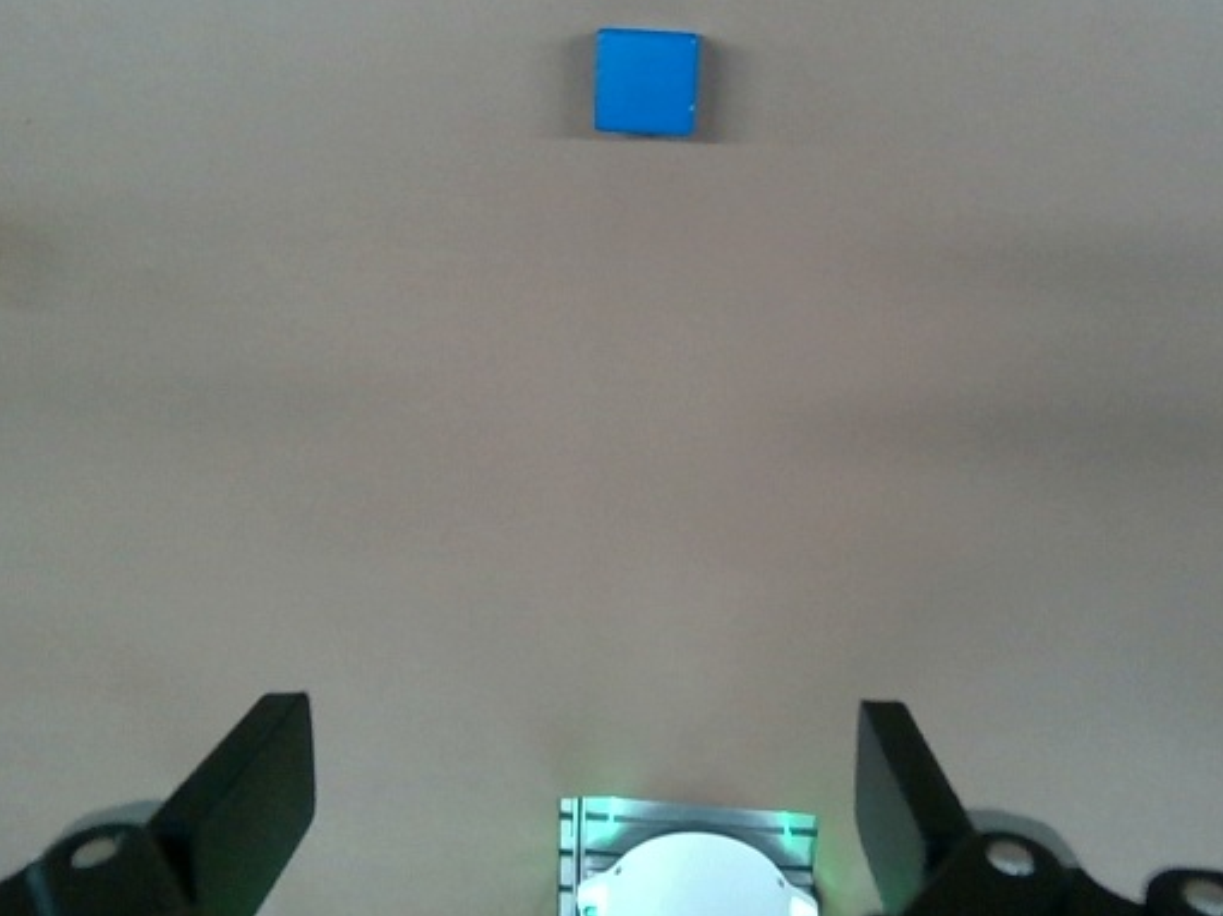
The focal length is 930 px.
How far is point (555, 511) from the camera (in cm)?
61.2
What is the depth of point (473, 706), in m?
0.676
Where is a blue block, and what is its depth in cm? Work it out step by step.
Location: (646, 68)
Opposite edges: (643, 134), (649, 31)
Apparent span = √((649 − 643)² + (134 − 31)²) = 103 px
Real span ≈ 5.0 cm
Depth = focal length × real span / apparent span = 930 × 5.0 / 103 = 45.1 cm
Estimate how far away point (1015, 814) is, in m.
0.683
